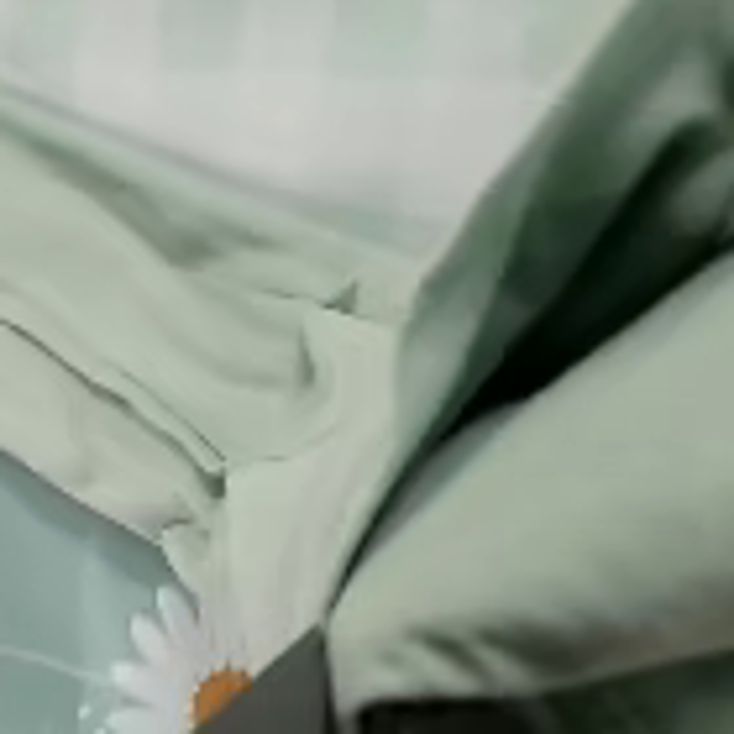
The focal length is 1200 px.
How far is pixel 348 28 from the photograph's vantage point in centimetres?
45.5

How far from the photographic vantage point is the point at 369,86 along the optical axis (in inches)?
17.71

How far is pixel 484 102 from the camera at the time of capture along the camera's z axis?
0.433 m

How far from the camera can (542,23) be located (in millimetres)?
425

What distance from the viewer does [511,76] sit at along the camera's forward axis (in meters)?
0.430

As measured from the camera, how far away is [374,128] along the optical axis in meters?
0.447

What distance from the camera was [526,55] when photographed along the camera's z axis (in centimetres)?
42.7

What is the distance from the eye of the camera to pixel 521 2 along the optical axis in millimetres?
429
